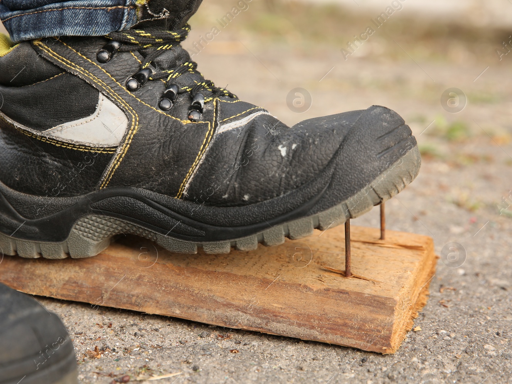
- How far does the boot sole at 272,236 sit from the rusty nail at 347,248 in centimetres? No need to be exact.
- around 6 centimeters
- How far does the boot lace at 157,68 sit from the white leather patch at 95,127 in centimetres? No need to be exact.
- around 6 centimeters
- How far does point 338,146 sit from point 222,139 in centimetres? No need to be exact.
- around 8 centimeters
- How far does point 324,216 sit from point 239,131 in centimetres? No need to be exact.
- around 8 centimeters
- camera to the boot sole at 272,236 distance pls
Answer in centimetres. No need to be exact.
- around 53 centimeters
